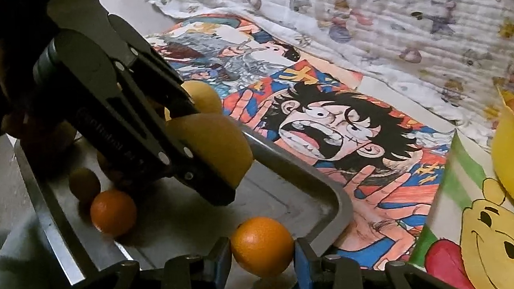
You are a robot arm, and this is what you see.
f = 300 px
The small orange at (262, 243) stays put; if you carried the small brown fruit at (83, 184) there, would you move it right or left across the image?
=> right
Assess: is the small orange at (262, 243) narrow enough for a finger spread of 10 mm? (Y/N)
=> N
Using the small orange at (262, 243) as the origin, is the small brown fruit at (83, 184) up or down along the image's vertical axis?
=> up
